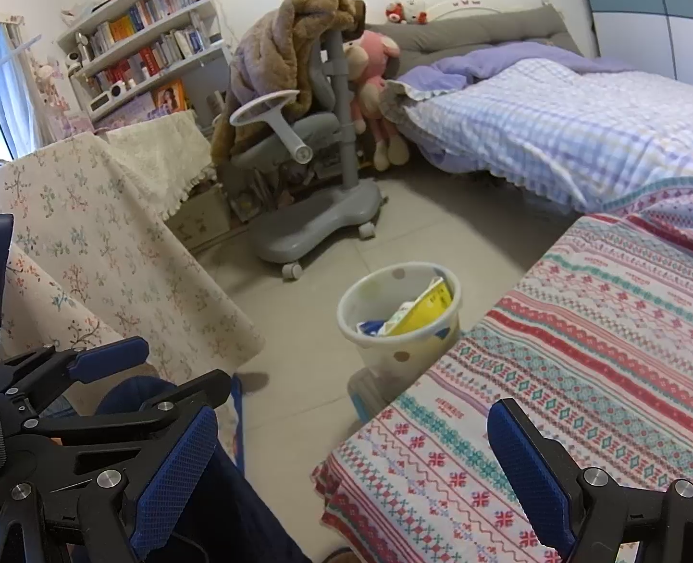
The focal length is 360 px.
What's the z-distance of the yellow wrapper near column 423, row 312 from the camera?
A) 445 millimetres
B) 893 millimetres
A
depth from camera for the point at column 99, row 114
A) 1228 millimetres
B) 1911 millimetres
A
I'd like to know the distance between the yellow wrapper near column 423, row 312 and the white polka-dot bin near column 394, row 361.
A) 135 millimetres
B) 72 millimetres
B
